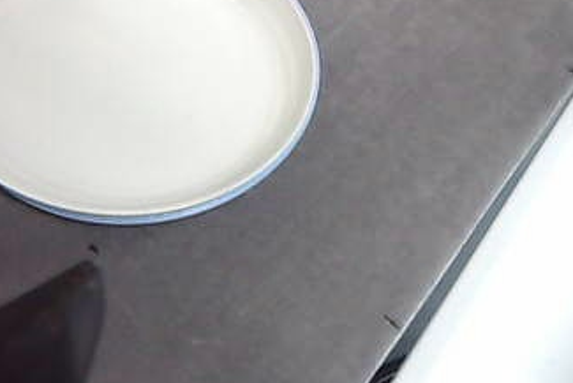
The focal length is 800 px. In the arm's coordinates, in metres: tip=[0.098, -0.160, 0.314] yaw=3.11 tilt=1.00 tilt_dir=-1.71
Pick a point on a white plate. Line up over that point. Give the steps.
White plate: at (120, 67)
Where the gripper would land: below the picture
Gap right in the picture: about -0.120 m
Gap up in the picture: about 0.238 m
Picture right, in the arm's axes = (cos(yaw), sin(yaw)) = (cos(3.11), sin(3.11)) = (-1.000, 0.032)
Picture up, in the arm's axes = (-sin(yaw), cos(yaw)) = (-0.032, -1.000)
Move = gap right * picture right + gap up * picture up = -0.120 * (-1.000, 0.032) + 0.238 * (-0.032, -1.000) = (0.112, -0.242) m
Target = tip + move = (0.098, -0.160) + (0.112, -0.242) = (0.210, -0.402) m
Distance to move = sqrt(0.112^2 + (-0.242)^2) = 0.267 m
Lined up already (within 0.02 m)? 0.267 >= 0.02, so no
